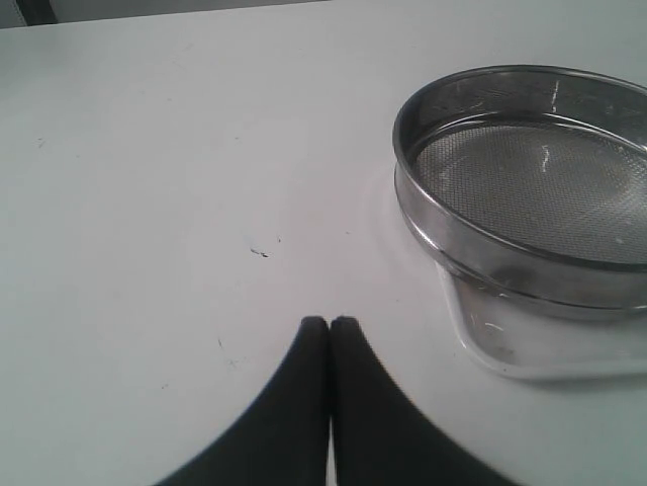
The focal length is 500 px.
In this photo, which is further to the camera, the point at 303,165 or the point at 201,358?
the point at 303,165

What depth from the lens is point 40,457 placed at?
233 millimetres

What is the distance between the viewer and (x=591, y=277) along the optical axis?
0.771 ft

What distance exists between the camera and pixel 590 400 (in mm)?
238

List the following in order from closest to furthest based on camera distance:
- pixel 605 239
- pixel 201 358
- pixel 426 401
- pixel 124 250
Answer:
pixel 426 401, pixel 201 358, pixel 605 239, pixel 124 250

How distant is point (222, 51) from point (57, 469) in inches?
18.03

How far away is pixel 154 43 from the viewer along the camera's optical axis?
23.46 inches

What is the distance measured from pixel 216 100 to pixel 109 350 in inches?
11.02

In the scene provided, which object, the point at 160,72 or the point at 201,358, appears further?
the point at 160,72

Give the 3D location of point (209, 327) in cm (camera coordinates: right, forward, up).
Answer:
(-6.4, 28.2, -6.1)

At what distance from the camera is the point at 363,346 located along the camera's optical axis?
0.099m

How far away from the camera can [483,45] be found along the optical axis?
541 millimetres

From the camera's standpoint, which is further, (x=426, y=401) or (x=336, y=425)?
(x=426, y=401)

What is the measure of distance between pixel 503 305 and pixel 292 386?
22.6 centimetres

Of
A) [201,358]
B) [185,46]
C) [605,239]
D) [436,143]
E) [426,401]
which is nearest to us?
[426,401]

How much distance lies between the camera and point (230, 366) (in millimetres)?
263

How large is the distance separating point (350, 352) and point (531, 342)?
20.2 cm

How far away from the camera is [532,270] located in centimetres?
24.6

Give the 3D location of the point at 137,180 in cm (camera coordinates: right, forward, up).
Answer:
(-14.5, 39.3, 3.1)

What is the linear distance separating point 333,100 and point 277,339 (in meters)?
0.267

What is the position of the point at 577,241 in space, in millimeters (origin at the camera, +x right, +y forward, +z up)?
(151, 296, -12)

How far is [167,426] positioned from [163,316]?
68mm

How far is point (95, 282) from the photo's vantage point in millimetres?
313
